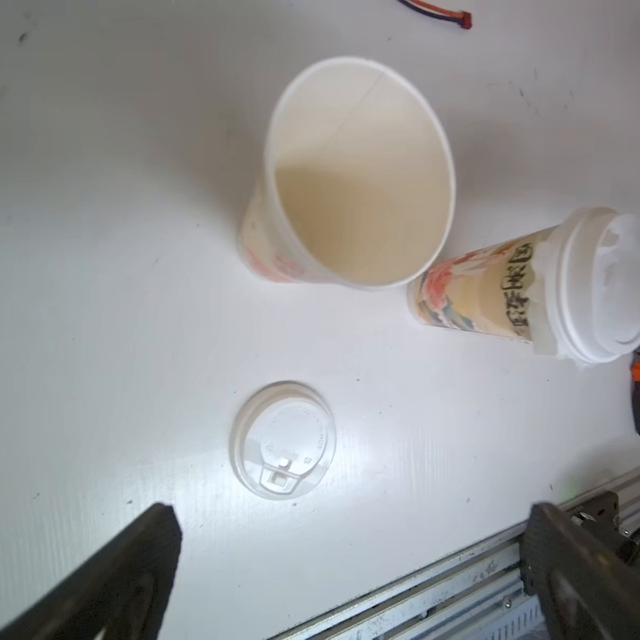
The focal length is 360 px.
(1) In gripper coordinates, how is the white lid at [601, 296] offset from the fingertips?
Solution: right by 14.4 centimeters, up by 0.6 centimeters, forward by 12.7 centimeters
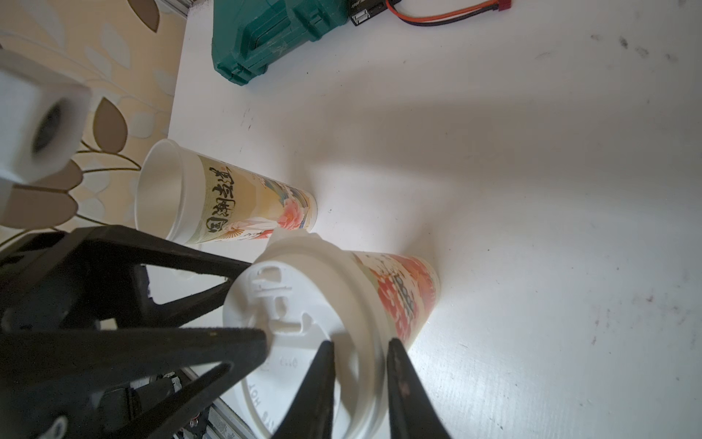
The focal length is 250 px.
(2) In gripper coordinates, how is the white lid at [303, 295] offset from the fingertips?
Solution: left by 2.4 centimeters, up by 0.9 centimeters, forward by 2.0 centimeters
